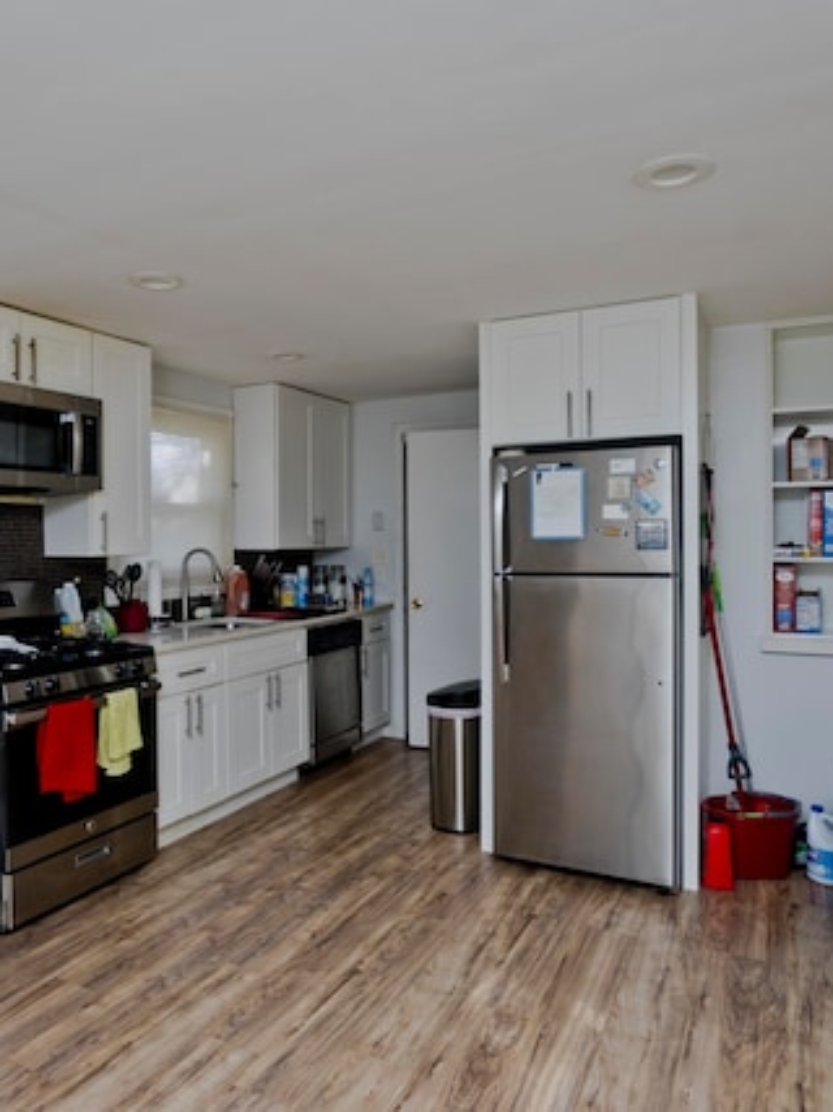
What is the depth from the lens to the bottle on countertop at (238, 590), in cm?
486.7
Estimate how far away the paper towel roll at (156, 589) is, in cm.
453.5
